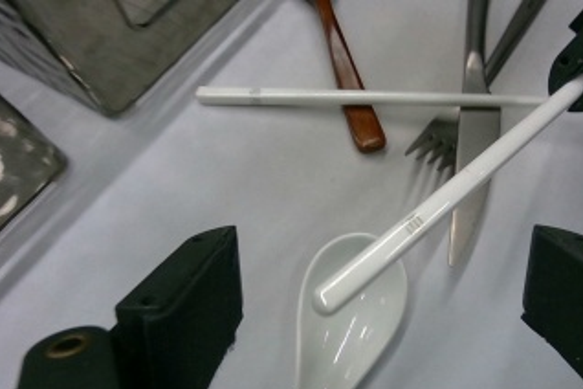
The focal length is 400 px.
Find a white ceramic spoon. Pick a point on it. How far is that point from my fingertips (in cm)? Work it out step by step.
Where the fingertips would meet: at (385, 247), depth ≈ 11.4 cm
White ceramic spoon: at (345, 338), depth ≈ 15.9 cm
Ahead = object depth - fingertip depth = 15.9 - 11.4 = 4.5 cm
Right of the fingertips ≈ -1.2 cm
Down from the fingertips ≈ 3.9 cm
Total distance = sqrt(ahead^2 + right^2 + down^2) = sqrt(4.5^2 + (-1.2)^2 + 3.9^2) = 6.1 cm
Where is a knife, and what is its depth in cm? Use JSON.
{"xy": [479, 122], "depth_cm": 20.3}
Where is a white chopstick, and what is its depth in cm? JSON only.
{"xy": [213, 96], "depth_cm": 21.2}
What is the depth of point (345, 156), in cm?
20.5
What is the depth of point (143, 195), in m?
0.193
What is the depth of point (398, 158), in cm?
20.6
